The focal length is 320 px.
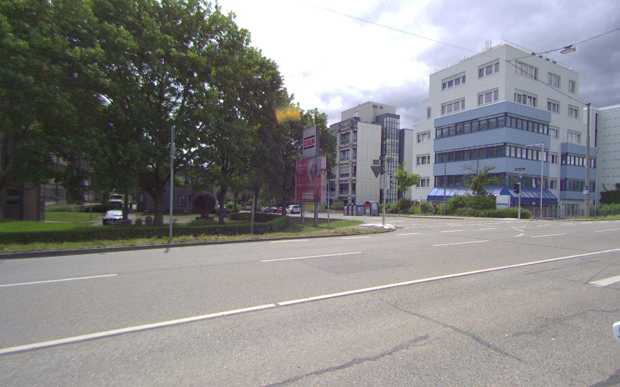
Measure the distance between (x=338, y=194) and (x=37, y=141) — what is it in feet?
203

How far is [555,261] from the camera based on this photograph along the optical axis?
7586 mm

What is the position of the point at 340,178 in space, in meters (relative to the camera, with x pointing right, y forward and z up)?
(6.84, 71.67, 3.20)

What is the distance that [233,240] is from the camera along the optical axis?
11.1m

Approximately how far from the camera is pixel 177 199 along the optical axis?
159 feet

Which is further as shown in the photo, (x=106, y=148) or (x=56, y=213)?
(x=56, y=213)

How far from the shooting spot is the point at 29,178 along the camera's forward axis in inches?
520

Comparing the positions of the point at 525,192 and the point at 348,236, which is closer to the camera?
the point at 348,236

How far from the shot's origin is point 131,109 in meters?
16.0

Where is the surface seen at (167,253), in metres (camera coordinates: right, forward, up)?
(-3.75, 8.61, -1.52)

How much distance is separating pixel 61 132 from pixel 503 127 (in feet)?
146

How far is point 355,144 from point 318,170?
4748cm

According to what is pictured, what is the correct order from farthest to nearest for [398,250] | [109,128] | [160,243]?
[109,128], [160,243], [398,250]

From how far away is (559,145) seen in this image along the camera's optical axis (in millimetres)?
48264

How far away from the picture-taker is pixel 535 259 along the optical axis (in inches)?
309

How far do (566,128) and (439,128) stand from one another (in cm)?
2004

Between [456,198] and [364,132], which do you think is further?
[364,132]

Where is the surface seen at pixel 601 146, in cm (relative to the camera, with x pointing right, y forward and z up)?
(5643, 6205, 873)

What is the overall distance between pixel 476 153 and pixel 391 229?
3449cm

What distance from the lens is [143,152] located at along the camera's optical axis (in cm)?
1592

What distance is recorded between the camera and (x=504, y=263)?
23.7ft

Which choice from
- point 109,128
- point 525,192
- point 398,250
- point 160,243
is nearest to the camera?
point 398,250

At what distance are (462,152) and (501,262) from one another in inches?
1710
